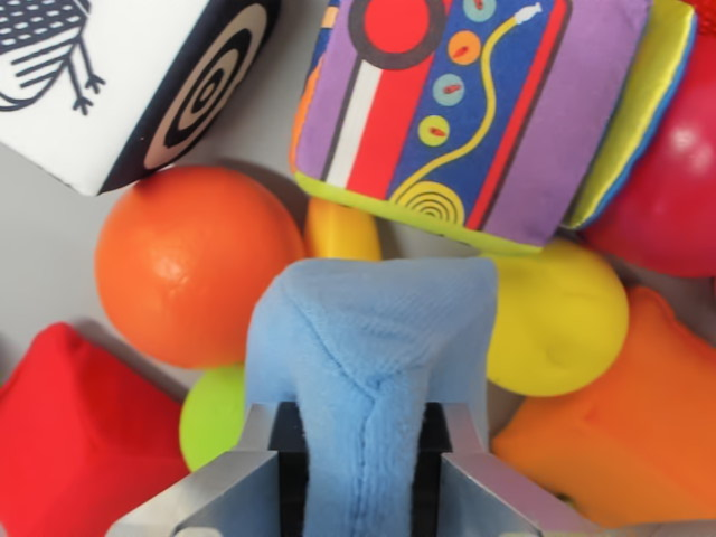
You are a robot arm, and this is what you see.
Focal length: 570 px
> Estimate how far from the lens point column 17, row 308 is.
Roughly 24.5 cm.
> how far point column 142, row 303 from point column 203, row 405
Around 5.4 cm.
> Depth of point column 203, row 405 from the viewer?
Close to 21.2 cm.
